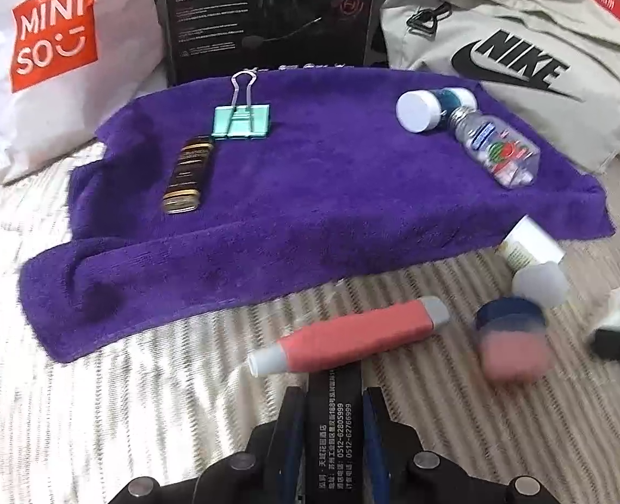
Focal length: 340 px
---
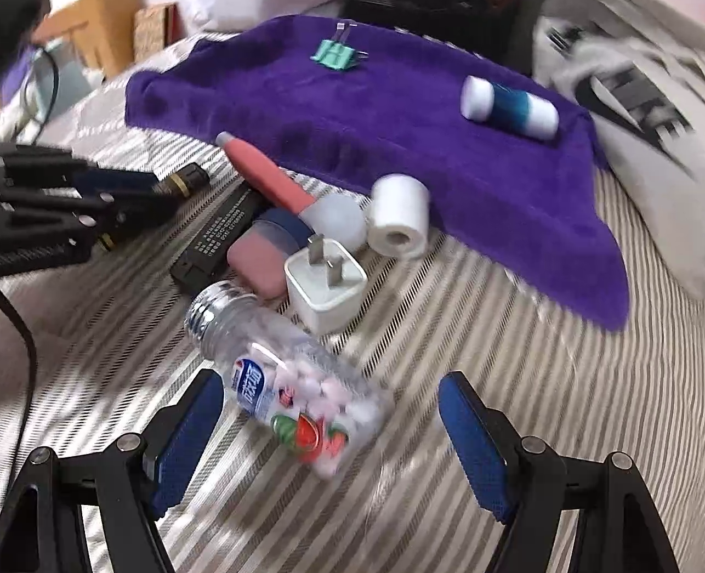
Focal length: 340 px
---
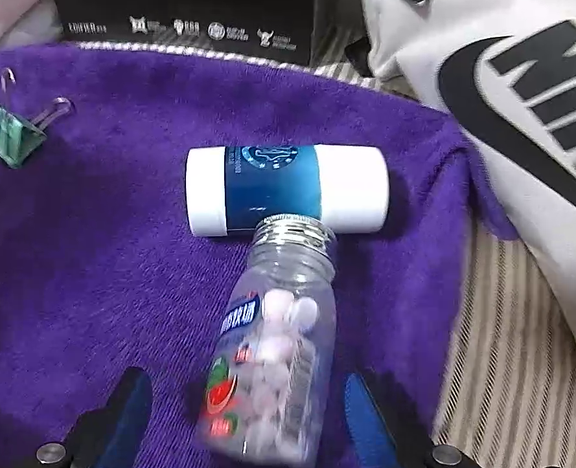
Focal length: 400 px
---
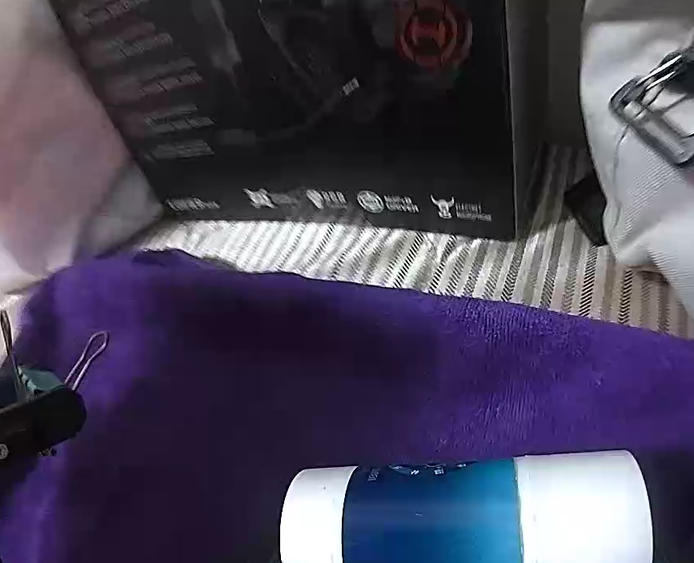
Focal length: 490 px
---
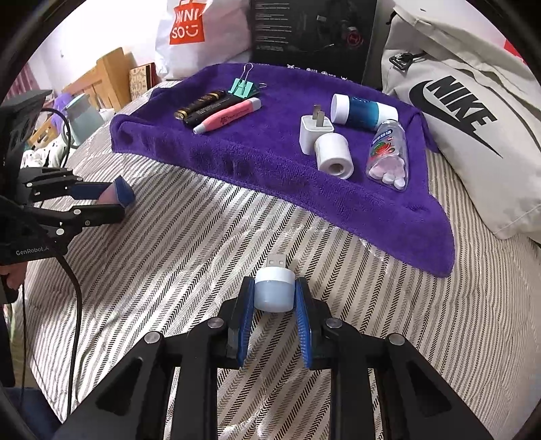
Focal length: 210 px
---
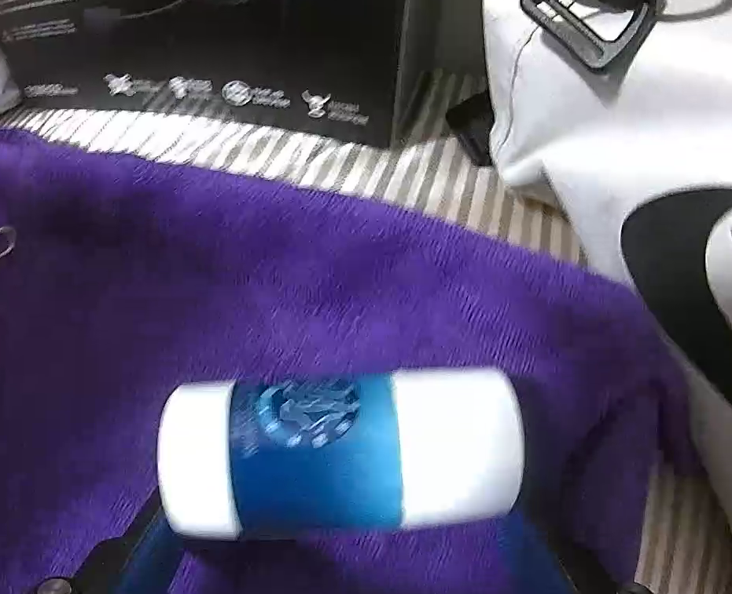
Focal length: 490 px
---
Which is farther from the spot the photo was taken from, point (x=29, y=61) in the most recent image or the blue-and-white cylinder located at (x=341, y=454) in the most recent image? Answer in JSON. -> {"estimate": "point (x=29, y=61) in the most recent image"}
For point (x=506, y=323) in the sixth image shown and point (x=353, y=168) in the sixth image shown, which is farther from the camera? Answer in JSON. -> {"estimate": "point (x=353, y=168) in the sixth image shown"}
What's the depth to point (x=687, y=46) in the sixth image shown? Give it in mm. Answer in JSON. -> {"estimate_mm": 85}
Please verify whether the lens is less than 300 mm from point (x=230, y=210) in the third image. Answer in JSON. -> {"estimate": true}
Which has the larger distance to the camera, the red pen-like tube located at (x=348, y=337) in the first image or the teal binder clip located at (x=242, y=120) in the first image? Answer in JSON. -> {"estimate": "teal binder clip"}
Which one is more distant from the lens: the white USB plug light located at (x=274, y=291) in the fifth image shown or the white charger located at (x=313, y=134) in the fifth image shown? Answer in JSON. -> {"estimate": "white charger"}
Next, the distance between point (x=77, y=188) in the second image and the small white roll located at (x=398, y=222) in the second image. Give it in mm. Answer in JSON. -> {"estimate_mm": 175}
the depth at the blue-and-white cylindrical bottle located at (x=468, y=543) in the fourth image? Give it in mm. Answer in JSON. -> {"estimate_mm": 78}
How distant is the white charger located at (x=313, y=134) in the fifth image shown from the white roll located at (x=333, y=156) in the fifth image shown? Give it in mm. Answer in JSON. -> {"estimate_mm": 32}
